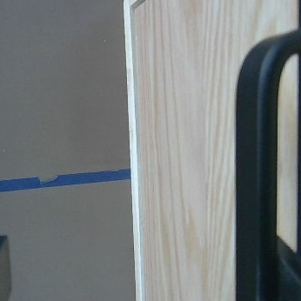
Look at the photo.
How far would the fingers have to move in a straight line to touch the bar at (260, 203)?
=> 2.2 inches
